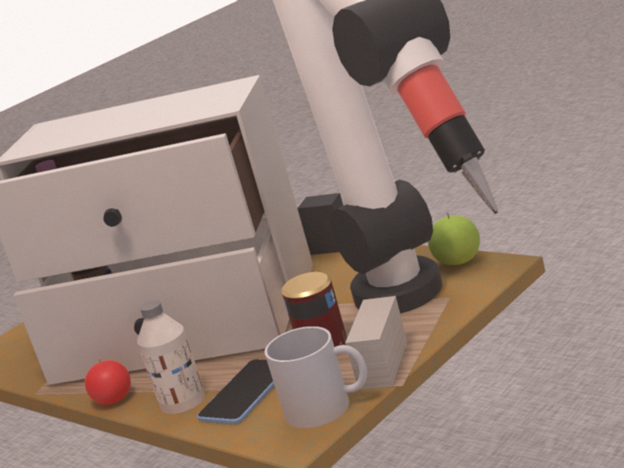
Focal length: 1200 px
Looking through the camera, the spot at (131,241) is about 1.79 m away.
The bottle located at (168,360) lies at roughly 1.67 m from the camera.
From the lens, the box located at (319,221) is about 2.07 m away.
The nearer to the camera, of the spot at (319,213) and the phone located at (239,395), is the phone located at (239,395).
Seen from the camera, the mug located at (311,376) lies at a depth of 1.55 m.
Ranking the spot at (15,256) and the spot at (489,190) by depth, the farther comes out as the spot at (15,256).
The spot at (423,301) sits 1.81 m from the camera.
The camera depth at the spot at (189,189) is 1.74 m.
